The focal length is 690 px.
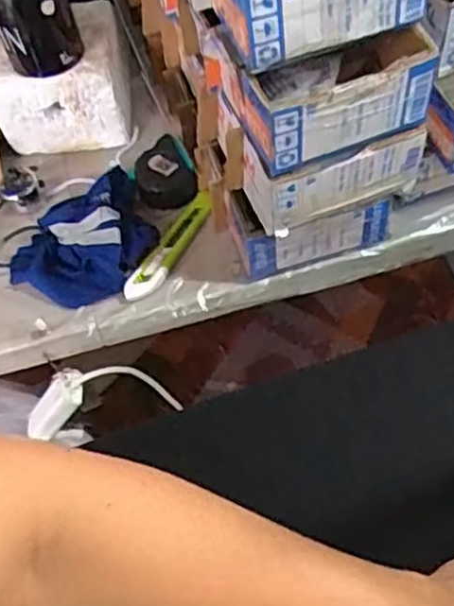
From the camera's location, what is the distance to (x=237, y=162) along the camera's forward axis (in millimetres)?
671

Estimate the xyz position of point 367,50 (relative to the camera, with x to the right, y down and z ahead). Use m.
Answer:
(0.131, -0.236, 0.634)

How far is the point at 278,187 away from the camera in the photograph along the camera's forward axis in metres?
0.610

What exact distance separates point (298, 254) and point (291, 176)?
13.2cm

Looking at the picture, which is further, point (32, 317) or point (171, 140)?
point (171, 140)

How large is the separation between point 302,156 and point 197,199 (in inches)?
9.24

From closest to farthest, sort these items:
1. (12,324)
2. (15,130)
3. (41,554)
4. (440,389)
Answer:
1. (41,554)
2. (440,389)
3. (12,324)
4. (15,130)

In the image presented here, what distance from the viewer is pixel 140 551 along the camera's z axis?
32.3cm

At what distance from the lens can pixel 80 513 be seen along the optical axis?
1.029 ft

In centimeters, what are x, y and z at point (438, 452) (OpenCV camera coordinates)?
(15.2, 10.7, 49.0)

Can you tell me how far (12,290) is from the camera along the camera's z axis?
0.773m

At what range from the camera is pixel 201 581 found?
1.089 feet

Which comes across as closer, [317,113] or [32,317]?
[317,113]

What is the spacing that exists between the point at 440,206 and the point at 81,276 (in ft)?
1.364

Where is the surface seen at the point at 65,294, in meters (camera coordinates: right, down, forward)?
(-0.175, -0.010, 0.764)

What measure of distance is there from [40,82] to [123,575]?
619mm

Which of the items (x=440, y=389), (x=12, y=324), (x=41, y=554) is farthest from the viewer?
(x=12, y=324)

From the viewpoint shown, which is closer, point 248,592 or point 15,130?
point 248,592

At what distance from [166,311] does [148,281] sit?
0.038 m

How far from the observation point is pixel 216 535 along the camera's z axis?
344mm

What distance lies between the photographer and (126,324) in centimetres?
74.6

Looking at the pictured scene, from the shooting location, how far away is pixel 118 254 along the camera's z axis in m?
0.740

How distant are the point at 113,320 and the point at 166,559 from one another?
43.4 cm
